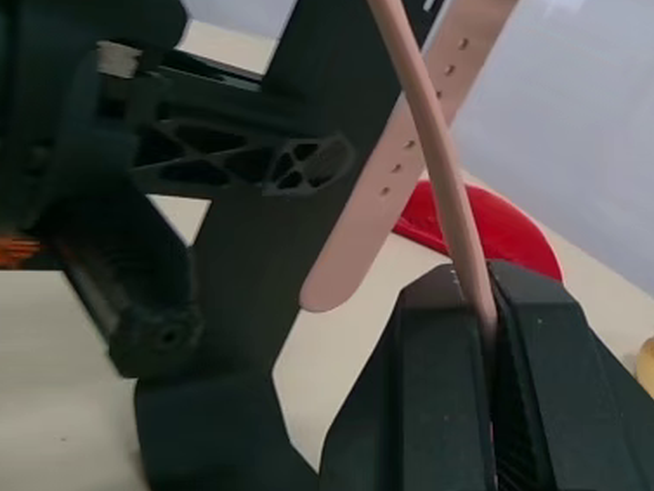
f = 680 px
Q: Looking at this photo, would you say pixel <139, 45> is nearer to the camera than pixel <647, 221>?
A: yep
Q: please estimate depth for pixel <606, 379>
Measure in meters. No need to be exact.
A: 0.07
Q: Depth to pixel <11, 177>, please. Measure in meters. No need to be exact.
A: 0.12
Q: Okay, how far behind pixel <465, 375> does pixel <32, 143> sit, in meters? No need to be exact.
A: 0.05
